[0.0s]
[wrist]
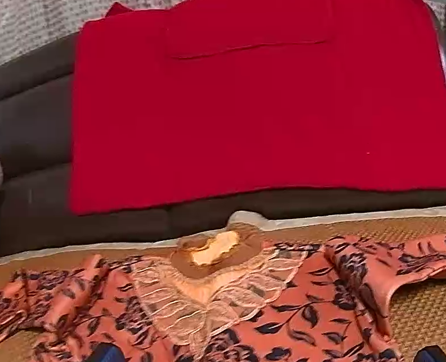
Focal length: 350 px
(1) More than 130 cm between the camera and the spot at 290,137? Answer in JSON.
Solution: {"answer": false}
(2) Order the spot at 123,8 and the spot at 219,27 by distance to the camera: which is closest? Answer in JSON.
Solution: {"answer": "spot at 219,27"}
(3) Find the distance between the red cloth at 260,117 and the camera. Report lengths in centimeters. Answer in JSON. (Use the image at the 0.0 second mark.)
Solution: {"answer_cm": 73.3}
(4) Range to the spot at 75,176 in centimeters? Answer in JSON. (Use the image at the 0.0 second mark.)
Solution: {"answer_cm": 78.1}
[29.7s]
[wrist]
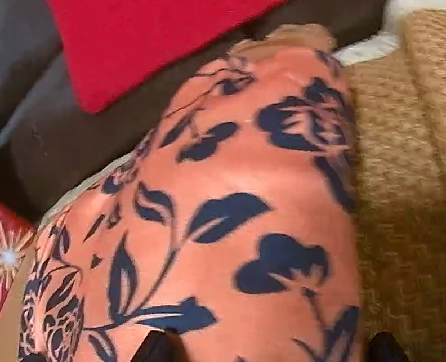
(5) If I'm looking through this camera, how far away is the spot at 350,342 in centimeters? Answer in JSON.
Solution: {"answer_cm": 10.1}
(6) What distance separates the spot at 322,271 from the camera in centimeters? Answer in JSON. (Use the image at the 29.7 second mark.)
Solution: {"answer_cm": 11.2}
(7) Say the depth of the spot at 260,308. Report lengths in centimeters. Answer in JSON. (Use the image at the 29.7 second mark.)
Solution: {"answer_cm": 10.4}
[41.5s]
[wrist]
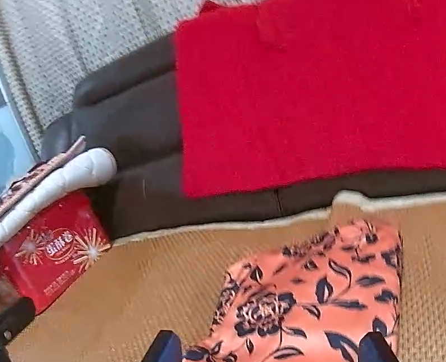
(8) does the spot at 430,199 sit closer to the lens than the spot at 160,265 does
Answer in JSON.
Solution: {"answer": true}
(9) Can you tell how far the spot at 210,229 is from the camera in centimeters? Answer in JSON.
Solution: {"answer_cm": 80.7}
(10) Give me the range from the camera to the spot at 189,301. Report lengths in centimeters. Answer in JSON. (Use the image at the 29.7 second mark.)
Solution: {"answer_cm": 11.4}
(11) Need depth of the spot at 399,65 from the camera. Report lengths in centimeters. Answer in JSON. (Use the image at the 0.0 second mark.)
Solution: {"answer_cm": 70.8}
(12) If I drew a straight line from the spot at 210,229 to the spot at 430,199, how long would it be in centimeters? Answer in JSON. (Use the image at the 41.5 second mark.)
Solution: {"answer_cm": 49.0}
